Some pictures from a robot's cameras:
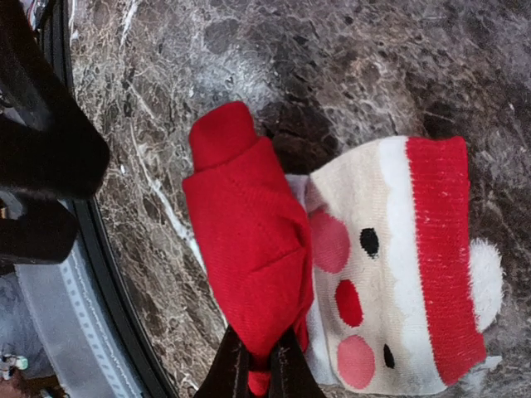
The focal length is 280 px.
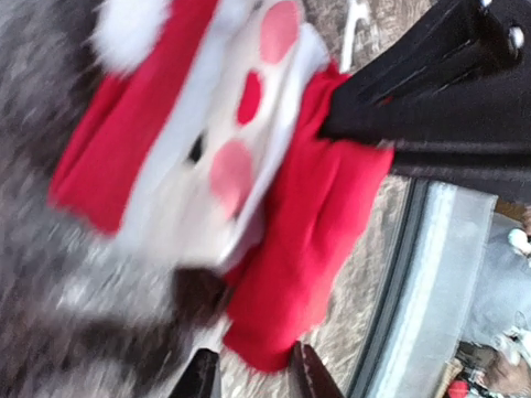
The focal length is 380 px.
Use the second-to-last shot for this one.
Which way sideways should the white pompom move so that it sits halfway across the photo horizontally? left
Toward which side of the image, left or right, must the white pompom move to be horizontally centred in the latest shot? right
